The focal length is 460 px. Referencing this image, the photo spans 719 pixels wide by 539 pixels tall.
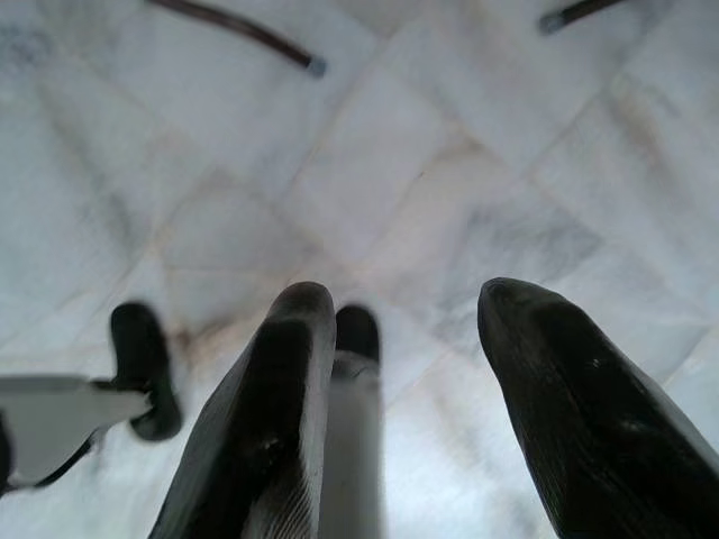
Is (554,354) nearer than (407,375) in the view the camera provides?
Yes

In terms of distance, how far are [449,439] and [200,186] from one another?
0.509m

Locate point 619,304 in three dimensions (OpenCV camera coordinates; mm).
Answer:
(367, 59, 631)

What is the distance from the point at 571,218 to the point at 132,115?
0.660m

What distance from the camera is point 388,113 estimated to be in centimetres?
65.8

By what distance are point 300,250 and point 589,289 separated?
41.1 centimetres

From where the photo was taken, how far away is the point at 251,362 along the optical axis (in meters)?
0.066

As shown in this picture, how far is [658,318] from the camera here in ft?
2.061

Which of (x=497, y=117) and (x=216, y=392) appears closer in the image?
(x=216, y=392)

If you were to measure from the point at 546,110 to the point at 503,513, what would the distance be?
0.570 metres

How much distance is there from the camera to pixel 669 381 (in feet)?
2.048

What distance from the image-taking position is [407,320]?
642mm

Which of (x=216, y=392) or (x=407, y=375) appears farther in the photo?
(x=407, y=375)

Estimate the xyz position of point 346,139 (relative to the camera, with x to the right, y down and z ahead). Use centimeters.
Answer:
(-1.5, -17.8, 66.0)

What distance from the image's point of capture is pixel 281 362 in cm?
6.5

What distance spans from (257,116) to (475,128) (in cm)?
31.8

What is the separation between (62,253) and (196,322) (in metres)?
0.228

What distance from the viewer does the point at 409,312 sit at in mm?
642

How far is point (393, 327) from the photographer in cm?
64.2

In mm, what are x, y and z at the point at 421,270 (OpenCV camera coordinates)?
(92, 10, 644)

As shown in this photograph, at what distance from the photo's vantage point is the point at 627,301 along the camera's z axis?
0.631 metres
